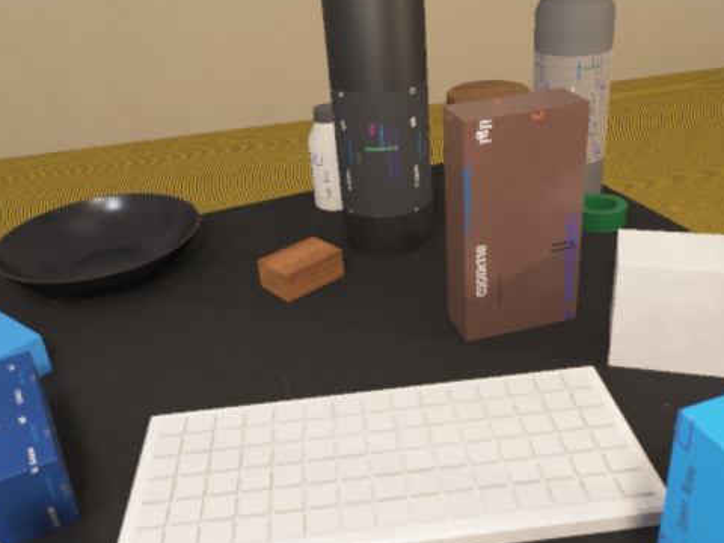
> How far from the camera would you say the box at [515, 210] is?
52.5 centimeters.
> Check the photo: how much farther is point [128, 275] than point [527, 382]?
14.4 centimeters.
> closest to cam between point [325, 110] and point [629, 418]?
Point [629, 418].
> How far away does point [462, 456] sit from the point where this was shot?
43.7 centimeters.
> What distance is point [332, 196] from the camera at?
79.9 centimeters.
